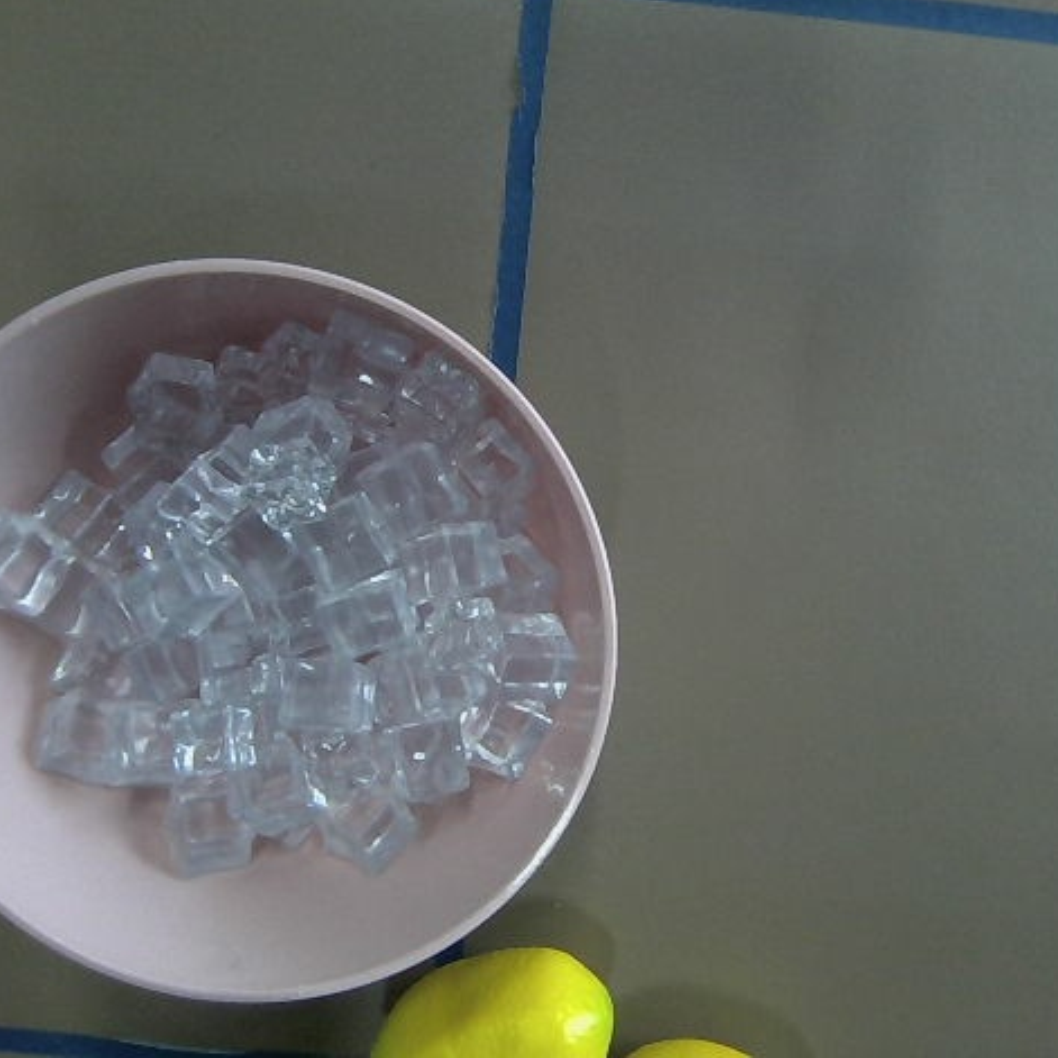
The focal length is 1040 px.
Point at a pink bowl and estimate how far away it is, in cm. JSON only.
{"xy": [64, 854], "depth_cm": 31.0}
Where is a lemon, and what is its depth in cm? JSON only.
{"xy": [508, 1002], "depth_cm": 34.9}
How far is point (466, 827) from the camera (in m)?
0.326
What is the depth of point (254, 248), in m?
0.359
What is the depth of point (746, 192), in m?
0.359
